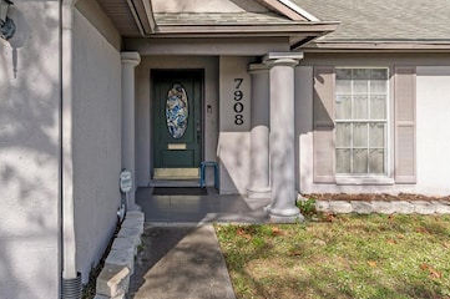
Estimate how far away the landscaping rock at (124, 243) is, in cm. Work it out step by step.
Endpoints: (112, 243), (140, 242)
Actual span ≈ 32.9 cm
Apparent span = √((140 - 112)² + (243 - 242)²) = 28 px
Focal length ≈ 370 px
Distance from the camera = focal length · actual span / apparent span = 370 · 32.9 / 28 = 434.8 cm
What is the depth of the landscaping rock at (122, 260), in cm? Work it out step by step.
Endpoints: (106, 259), (134, 269)
Actual span ≈ 31.7 cm
Apparent span = √((134 - 106)² + (269 - 259)²) = 30 px
Distance from the camera = focal length · actual span / apparent span = 370 · 31.7 / 30 = 391.0 cm
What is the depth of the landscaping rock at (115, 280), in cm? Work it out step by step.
Endpoints: (96, 279), (129, 279)
Actual span ≈ 30.2 cm
Apparent span = 129 - 96 = 33 px
Distance from the camera = focal length · actual span / apparent span = 370 · 30.2 / 33 = 338.6 cm
